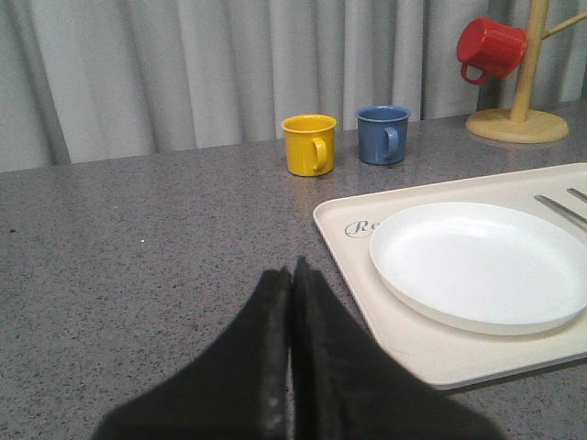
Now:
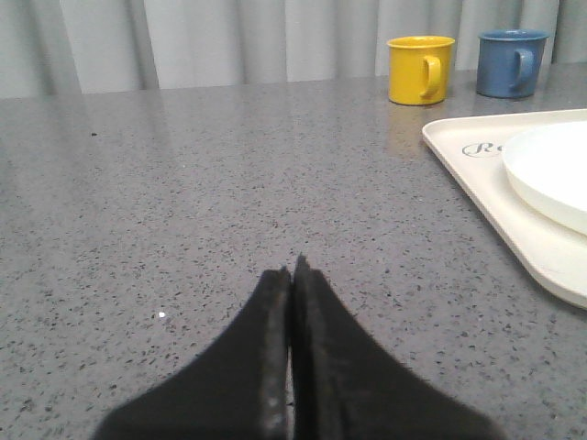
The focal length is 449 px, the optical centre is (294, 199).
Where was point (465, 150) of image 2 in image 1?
[347, 231]
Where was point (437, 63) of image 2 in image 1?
[322, 145]
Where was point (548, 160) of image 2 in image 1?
[407, 239]
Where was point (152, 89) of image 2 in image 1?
[63, 163]
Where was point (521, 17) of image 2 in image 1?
[393, 84]
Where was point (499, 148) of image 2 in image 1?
[373, 226]
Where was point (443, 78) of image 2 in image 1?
[330, 154]
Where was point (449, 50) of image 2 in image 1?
[333, 131]
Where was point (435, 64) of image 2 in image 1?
[321, 146]
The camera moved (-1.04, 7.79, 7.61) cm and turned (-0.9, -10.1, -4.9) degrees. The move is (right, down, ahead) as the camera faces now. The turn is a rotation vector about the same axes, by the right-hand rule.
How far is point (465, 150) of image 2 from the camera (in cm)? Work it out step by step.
In image 1: (347, 231)
Lens distortion: small
Corrected for the turn = (347, 231) rotated by (0.9, 10.1, 4.9) degrees = (427, 233)
Parallax in y = 233 - 150 = 83 px
Pixels from centre = 233 - 199 = 34 px
Depth = (focal length * move down - pixels from centre * move ahead) / parallax = (449 * 7.79 - 34 * 7.61) / 83 = (3497.71 - 258.74) / 83 = 3238.97 / 83 = 39.0 cm
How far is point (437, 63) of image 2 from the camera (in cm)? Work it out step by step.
In image 1: (322, 145)
Lens distortion: small
Corrected for the turn = (322, 145) rotated by (0.9, 10.1, 4.9) degrees = (408, 142)
Parallax in y = 142 - 63 = 79 px
Pixels from centre = 142 - 199 = -57 px
Depth = (focal length * move down - pixels from centre * move ahead) / parallax = (449 * 7.79 - (-57) * 7.61) / 79 = (3497.71 - (-433.77)) / 79 = 3931.48 / 79 = 49.8 cm
